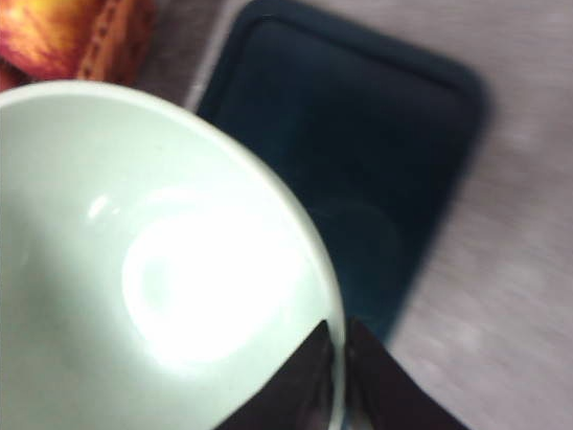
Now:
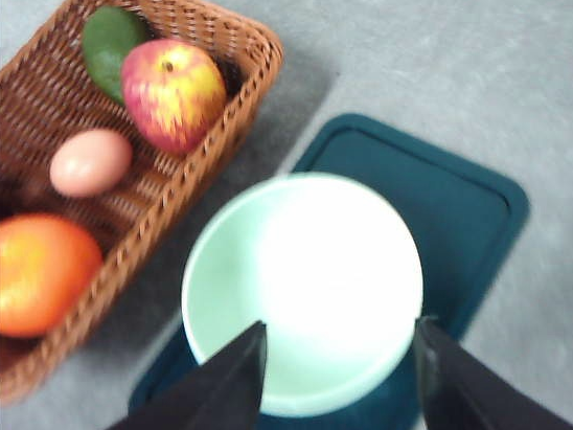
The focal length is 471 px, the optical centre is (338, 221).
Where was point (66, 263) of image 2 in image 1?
out of view
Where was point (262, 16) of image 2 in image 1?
out of view
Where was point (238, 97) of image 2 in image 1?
[103, 10]
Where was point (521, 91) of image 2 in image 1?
out of view
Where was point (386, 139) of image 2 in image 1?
[313, 28]
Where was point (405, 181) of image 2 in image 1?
[340, 83]
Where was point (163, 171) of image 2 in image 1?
hidden
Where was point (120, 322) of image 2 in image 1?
hidden
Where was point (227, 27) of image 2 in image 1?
out of view
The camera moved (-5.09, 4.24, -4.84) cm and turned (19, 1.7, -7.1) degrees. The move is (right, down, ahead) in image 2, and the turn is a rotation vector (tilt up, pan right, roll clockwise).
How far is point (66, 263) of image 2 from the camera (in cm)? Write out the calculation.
Same point in image 1: out of view, so can't triangulate
Depth by eye ≈ 28.2 cm
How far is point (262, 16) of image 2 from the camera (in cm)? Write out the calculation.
Same point in image 1: out of view, so can't triangulate
Depth by eye ≈ 42.1 cm
